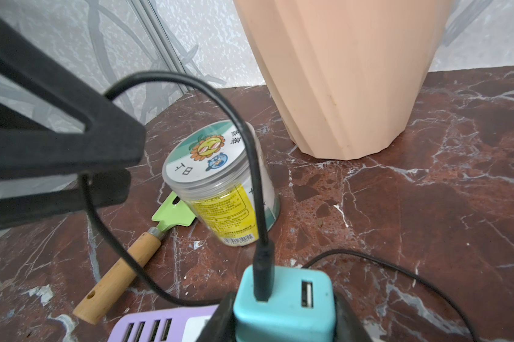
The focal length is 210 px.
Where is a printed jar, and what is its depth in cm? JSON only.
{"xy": [206, 167], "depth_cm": 15.5}
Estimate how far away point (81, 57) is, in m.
0.44
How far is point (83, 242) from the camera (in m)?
0.27
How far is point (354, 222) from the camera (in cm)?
19.2
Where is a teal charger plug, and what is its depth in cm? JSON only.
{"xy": [285, 328], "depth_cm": 7.4}
